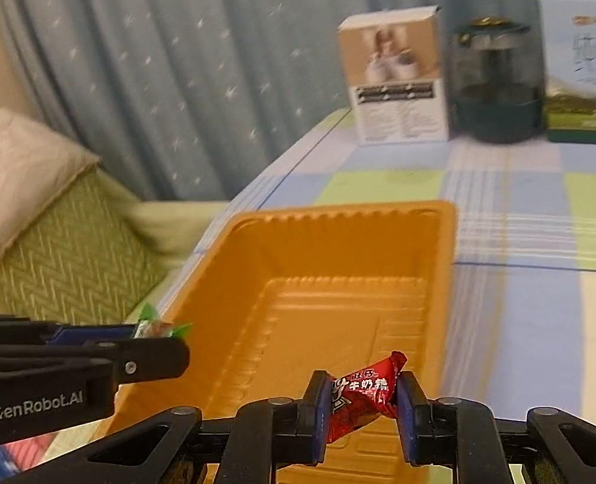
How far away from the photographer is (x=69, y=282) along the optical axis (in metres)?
0.976

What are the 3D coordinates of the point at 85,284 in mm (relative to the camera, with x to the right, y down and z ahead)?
(-533, 94, 1003)

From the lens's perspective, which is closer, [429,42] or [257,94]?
[429,42]

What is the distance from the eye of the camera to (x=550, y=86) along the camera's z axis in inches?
18.83

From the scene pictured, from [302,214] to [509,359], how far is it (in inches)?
8.66

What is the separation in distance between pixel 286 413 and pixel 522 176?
0.473 metres

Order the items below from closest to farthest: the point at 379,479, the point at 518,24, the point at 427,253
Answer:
1. the point at 379,479
2. the point at 427,253
3. the point at 518,24

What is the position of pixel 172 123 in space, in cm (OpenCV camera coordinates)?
(-34.4, -32.2, 113.4)

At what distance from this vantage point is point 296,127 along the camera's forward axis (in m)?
0.981

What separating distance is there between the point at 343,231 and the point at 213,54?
2.299ft

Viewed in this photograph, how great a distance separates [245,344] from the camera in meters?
0.382

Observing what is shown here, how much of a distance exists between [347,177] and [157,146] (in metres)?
0.772

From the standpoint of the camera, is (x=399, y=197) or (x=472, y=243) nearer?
(x=472, y=243)

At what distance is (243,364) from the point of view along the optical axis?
0.363m

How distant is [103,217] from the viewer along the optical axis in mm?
1077

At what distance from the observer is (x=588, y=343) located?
268 mm

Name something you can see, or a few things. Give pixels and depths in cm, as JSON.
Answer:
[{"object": "red-wrapped candy", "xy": [364, 394], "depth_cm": 13.2}, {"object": "checked tablecloth", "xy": [570, 235], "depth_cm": 36.5}]

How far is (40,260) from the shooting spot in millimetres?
936
